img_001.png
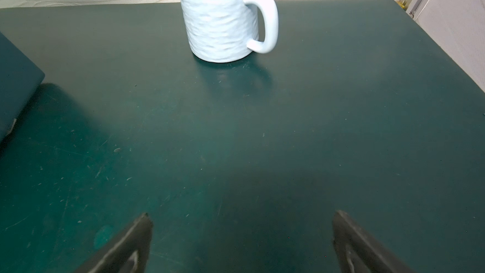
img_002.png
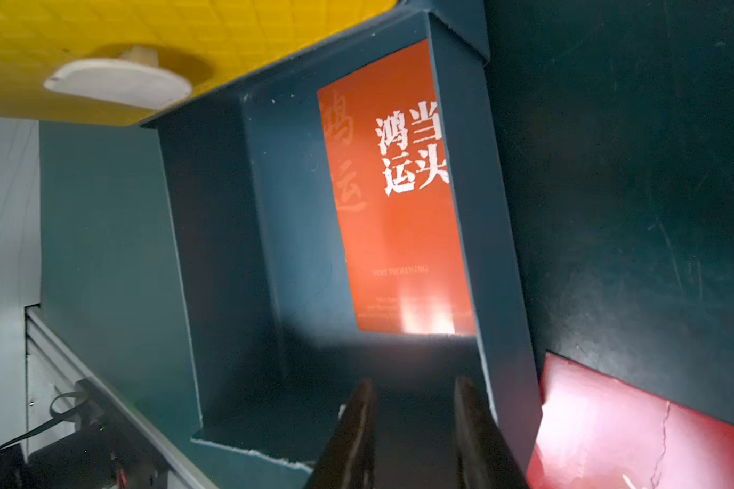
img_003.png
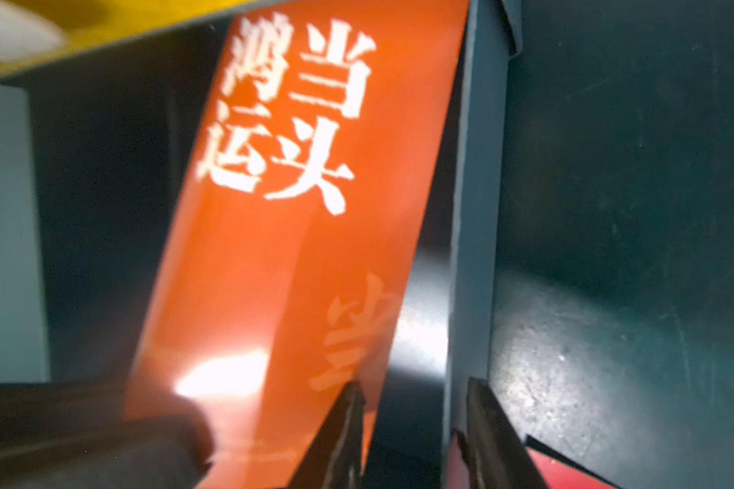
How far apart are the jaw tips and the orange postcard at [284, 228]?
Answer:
0.054 m
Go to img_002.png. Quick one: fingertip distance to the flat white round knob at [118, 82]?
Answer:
0.130 m
